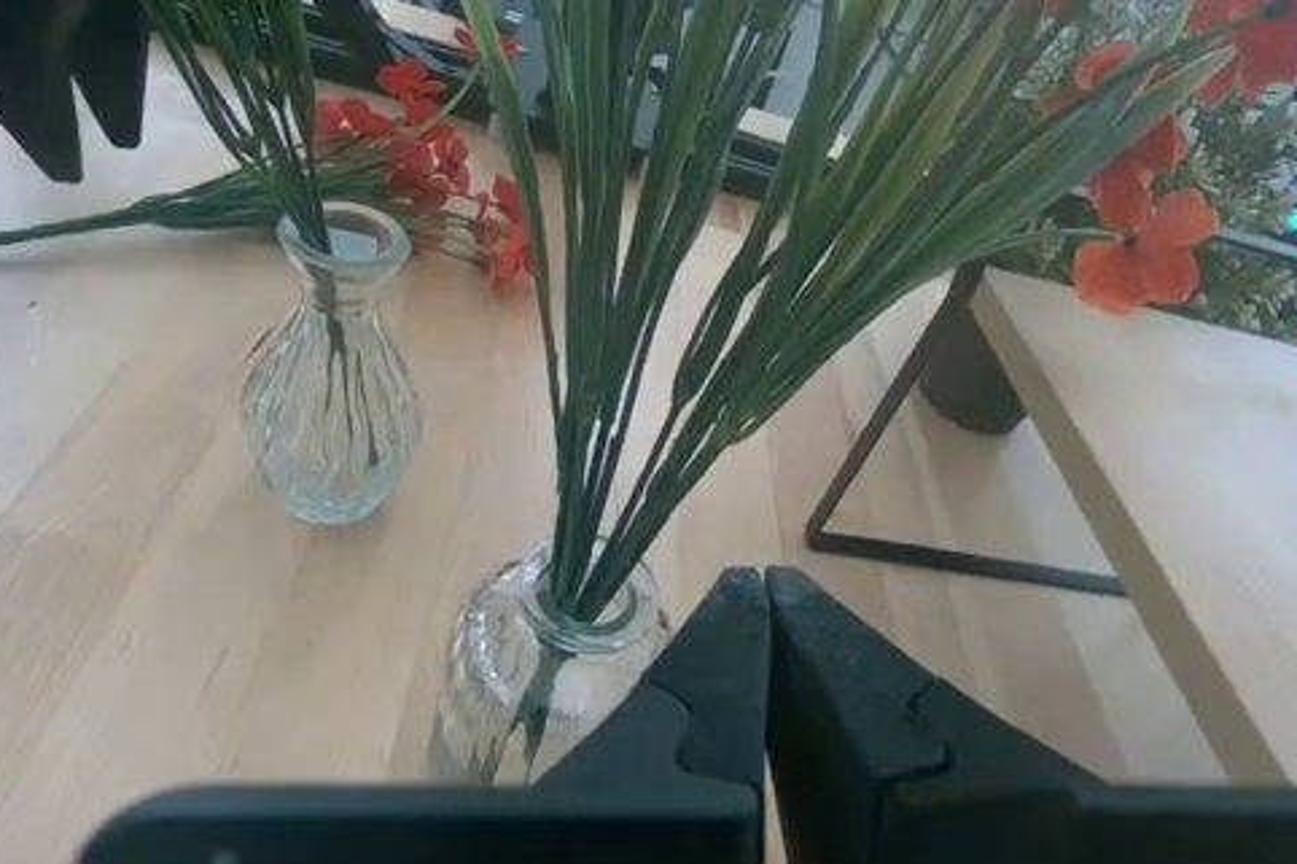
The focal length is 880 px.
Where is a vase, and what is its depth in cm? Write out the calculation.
Pixel: (329, 391)
Endpoints: (248, 370), (401, 358)
Apparent size = sqrt((401 - 248)**2 + (370 - 358)**2) = 153 px
Real size ~ 5.6 cm
Depth = focal length * real size / apparent size = 880 * 5.6 / 153 = 32.2 cm
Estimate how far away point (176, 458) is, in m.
0.326
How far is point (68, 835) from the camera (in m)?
0.229
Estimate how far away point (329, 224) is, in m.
0.270
